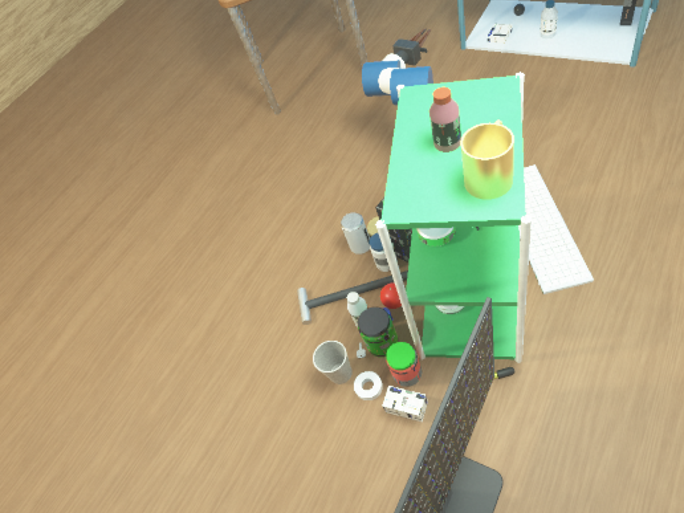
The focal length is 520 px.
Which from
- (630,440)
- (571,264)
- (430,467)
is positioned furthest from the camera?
(571,264)

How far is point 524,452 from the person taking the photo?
1.113m

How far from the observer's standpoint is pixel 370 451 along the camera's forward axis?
3.950ft

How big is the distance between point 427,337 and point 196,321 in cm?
69.5

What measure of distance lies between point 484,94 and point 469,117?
67mm

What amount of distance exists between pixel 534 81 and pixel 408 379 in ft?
3.868

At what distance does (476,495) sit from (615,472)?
29.3 centimetres

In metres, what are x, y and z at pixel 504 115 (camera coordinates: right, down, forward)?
(0.302, -0.261, 0.957)

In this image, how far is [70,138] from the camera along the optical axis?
2316 mm

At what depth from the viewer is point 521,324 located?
1.075 meters

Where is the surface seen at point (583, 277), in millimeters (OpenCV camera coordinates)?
(621, 55, 1299)

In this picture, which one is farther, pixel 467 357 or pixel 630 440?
pixel 630 440

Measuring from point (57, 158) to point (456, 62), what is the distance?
5.518 feet

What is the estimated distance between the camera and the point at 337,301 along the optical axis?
4.830 feet

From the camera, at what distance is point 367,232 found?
1.520 m

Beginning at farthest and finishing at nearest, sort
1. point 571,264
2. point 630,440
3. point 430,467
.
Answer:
point 571,264 → point 630,440 → point 430,467

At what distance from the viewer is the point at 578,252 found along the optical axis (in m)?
1.348

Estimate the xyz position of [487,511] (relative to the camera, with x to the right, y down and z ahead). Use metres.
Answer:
(0.305, 0.535, 1.058)

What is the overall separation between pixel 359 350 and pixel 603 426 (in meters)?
0.601

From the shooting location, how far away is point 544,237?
4.587ft

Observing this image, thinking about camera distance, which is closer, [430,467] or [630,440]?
[430,467]

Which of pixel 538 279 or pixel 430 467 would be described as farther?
pixel 538 279

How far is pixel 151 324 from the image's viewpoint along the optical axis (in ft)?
5.246
